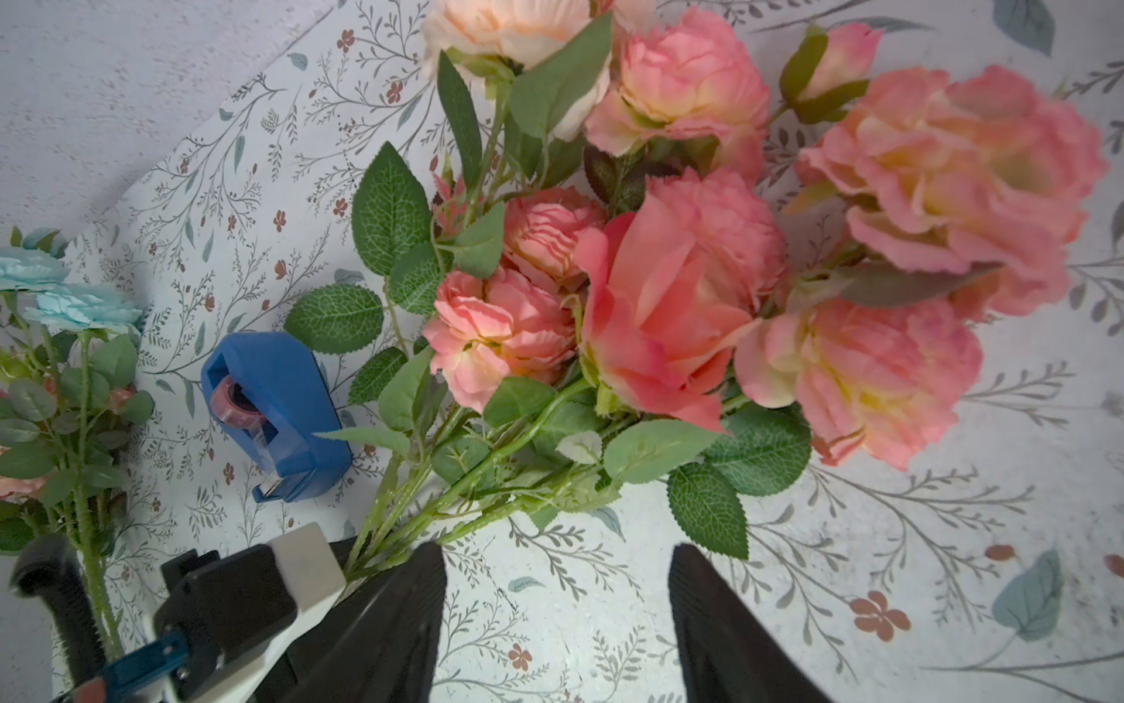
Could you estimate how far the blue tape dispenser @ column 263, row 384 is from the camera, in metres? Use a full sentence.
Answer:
The blue tape dispenser @ column 263, row 384 lies at roughly 0.269 m from the camera.
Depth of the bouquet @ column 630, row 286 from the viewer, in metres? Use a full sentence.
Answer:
The bouquet @ column 630, row 286 lies at roughly 0.130 m from the camera.
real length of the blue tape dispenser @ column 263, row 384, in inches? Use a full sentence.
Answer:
Based on the photo, the length of the blue tape dispenser @ column 263, row 384 is estimated at 4.7 in.
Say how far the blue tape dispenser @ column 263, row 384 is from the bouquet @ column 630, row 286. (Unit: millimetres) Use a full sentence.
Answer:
The estimated distance from the bouquet @ column 630, row 286 to the blue tape dispenser @ column 263, row 384 is 268 mm.
